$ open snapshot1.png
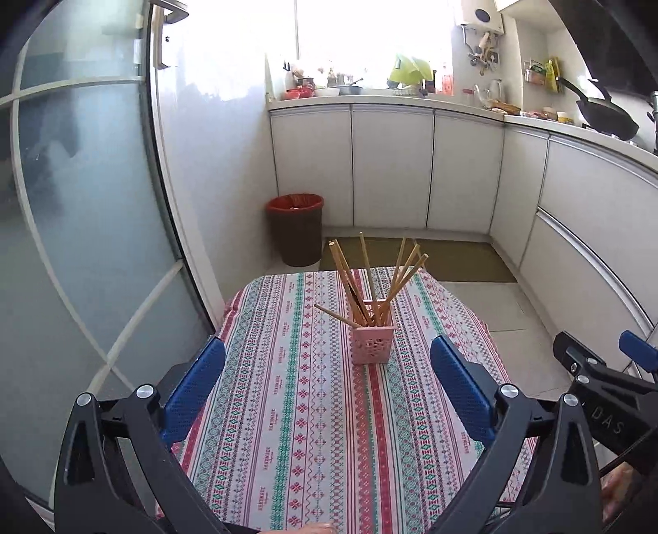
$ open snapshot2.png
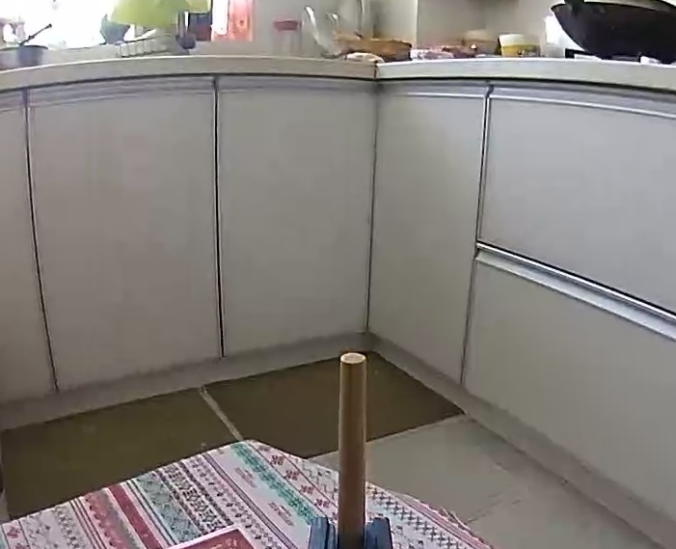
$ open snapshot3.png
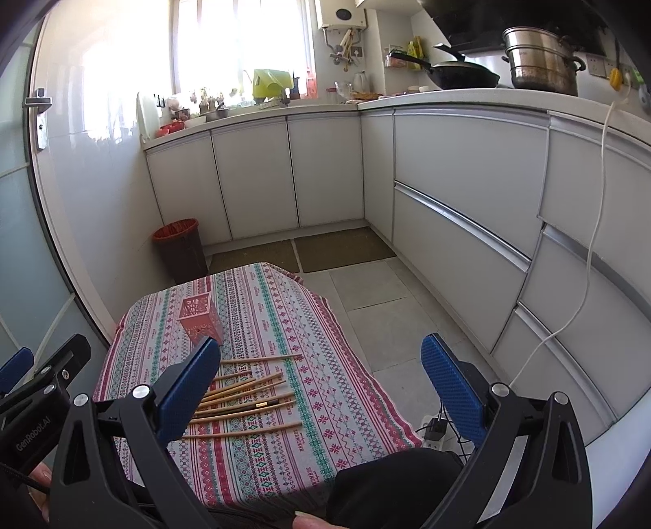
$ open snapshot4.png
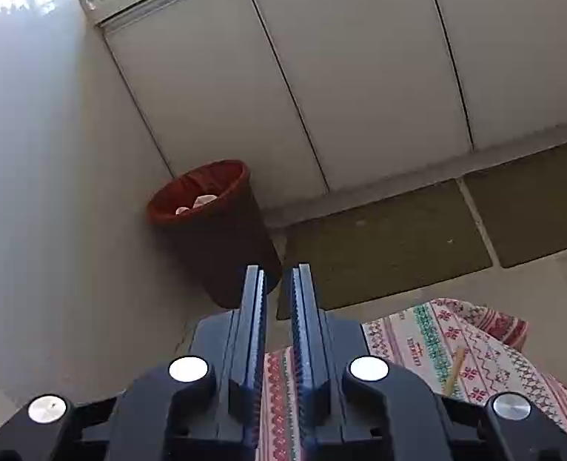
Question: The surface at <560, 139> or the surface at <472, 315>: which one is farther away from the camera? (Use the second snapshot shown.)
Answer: the surface at <472, 315>

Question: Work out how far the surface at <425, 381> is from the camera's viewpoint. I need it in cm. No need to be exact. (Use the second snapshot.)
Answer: 146 cm

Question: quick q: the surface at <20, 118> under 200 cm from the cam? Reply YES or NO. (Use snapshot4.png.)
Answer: YES

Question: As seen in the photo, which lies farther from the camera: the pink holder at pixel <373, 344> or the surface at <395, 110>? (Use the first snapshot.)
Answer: the surface at <395, 110>

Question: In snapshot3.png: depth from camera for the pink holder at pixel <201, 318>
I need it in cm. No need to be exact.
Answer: 46 cm

